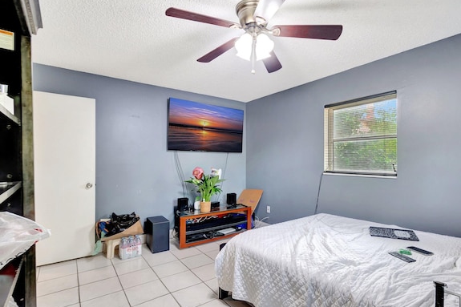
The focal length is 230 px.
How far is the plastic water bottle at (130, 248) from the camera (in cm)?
287.3
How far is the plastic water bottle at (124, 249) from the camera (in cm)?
283.4
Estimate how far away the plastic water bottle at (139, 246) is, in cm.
293.4
